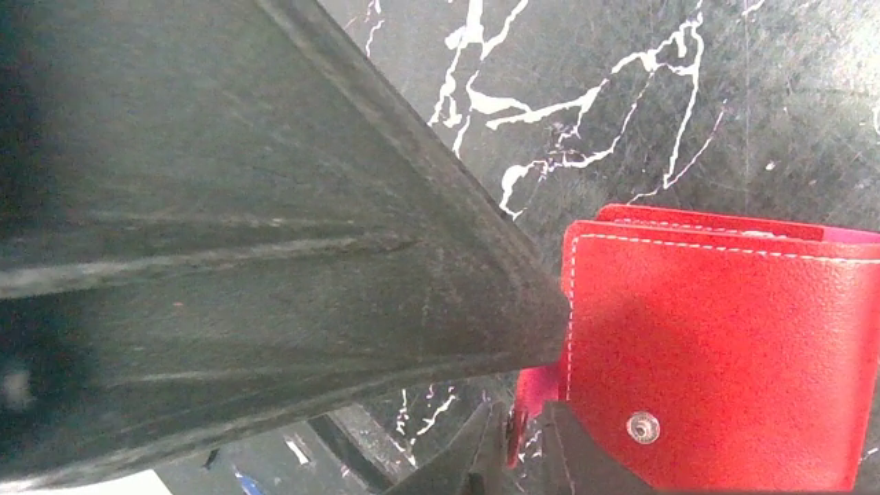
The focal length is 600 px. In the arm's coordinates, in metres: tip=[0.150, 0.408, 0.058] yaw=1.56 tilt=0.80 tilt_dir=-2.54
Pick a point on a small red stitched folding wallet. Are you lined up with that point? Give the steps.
Small red stitched folding wallet: pixel (711, 377)
Spot straight below the gripper: (591, 368)
Gap right in the image: about 0.041 m
Gap up in the image: about 0.009 m
Image right, in the arm's axes = (cos(yaw), sin(yaw)) = (cos(1.56), sin(1.56)) = (0.011, 1.000)
Image up, in the arm's axes = (-sin(yaw), cos(yaw)) = (-1.000, 0.011)
Move = gap right * image right + gap up * image up = 0.041 * (0.011, 1.000) + 0.009 * (-1.000, 0.011) = (-0.009, 0.041) m
Target = tip + move = (0.150, 0.408) + (-0.009, 0.041) = (0.141, 0.449) m
Length of the move = sqrt((-0.009)^2 + 0.041^2) = 0.042 m
Lined up (within 0.02 m)? 0.042 >= 0.02, so no
